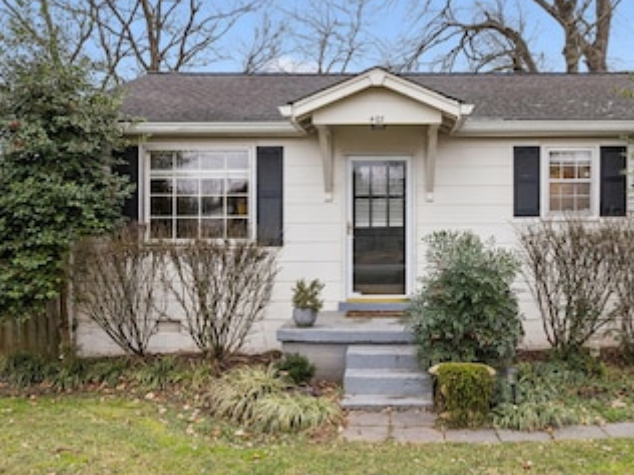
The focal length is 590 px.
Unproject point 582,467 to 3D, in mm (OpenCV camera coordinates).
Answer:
(1914, 1656, 4123)

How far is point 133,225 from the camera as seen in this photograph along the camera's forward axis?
7.11 metres

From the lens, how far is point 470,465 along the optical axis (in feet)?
13.9

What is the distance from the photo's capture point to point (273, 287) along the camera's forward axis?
7.64 metres

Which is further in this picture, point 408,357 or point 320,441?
point 408,357

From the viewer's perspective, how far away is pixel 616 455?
170 inches

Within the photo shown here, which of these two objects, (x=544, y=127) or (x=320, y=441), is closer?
(x=320, y=441)

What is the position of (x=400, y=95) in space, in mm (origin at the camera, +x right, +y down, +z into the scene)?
(1013, -1705, 7026)

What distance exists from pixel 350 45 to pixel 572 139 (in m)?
15.5

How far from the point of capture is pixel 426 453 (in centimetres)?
453

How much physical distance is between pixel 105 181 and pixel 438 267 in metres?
3.96

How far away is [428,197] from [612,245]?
2374 millimetres

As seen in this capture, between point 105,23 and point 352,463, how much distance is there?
1883 cm

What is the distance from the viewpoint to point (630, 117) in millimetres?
7453

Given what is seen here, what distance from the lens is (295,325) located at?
7039mm

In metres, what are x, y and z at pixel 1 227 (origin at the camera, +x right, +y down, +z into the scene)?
(-3.28, -0.10, 6.42)

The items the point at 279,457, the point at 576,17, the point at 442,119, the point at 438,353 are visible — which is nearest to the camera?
the point at 279,457

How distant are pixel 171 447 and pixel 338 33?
1935cm

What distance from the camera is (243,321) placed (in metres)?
7.12

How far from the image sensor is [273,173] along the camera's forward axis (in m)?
7.81

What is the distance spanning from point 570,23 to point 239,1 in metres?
11.2

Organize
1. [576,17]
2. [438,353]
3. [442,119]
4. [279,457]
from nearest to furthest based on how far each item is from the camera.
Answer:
[279,457]
[438,353]
[442,119]
[576,17]

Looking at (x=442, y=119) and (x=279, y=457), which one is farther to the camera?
(x=442, y=119)
